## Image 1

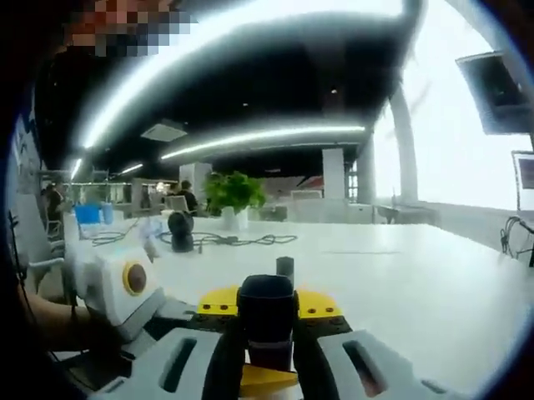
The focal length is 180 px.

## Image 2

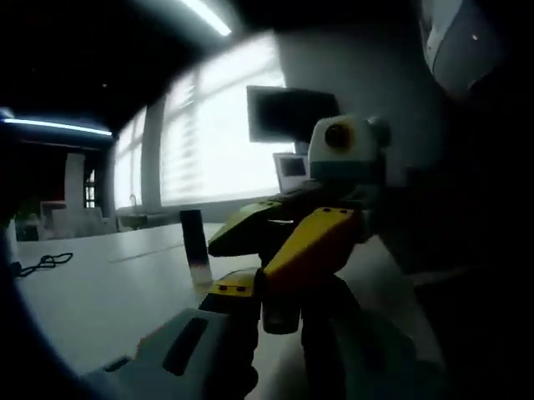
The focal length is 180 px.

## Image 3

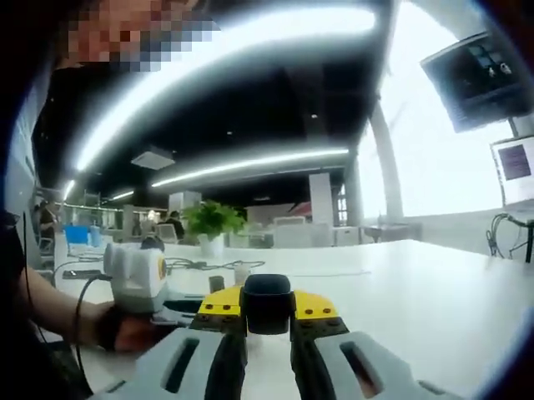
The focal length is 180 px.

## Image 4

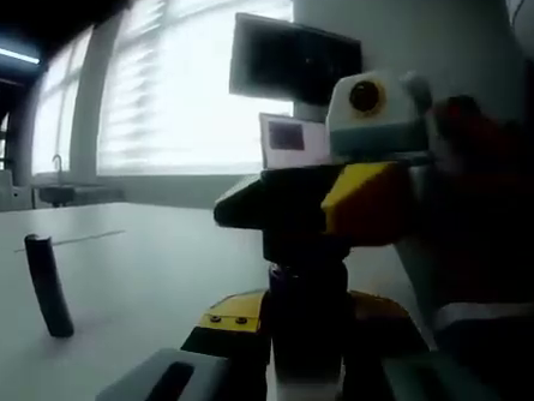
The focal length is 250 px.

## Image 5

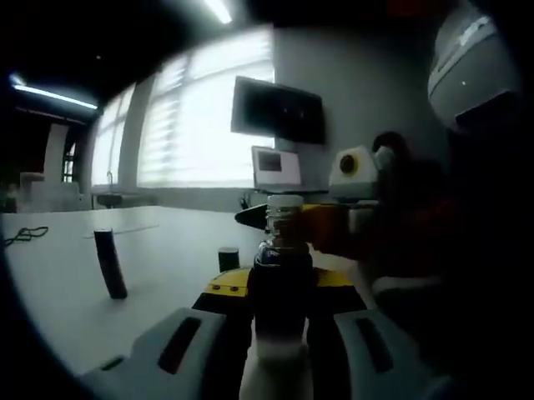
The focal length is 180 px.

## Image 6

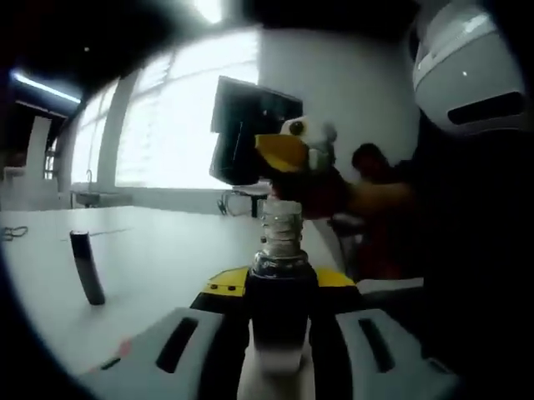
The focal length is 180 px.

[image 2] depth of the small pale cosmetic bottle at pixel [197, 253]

24cm

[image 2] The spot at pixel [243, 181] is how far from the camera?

146cm

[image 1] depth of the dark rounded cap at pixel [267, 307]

8cm

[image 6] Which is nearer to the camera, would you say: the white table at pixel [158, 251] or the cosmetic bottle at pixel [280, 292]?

The cosmetic bottle

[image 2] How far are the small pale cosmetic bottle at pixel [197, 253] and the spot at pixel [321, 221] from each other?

22cm

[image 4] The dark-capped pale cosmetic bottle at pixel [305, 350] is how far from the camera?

9cm

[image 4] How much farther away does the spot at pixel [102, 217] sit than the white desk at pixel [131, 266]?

37cm

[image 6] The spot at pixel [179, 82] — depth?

145cm

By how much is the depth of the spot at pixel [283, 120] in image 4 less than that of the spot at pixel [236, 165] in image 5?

39cm

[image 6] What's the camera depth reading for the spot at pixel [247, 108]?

96cm

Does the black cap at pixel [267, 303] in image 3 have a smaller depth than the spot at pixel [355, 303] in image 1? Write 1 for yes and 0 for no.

1

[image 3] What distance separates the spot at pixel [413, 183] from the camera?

145cm

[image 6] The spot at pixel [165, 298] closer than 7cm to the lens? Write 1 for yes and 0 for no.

0

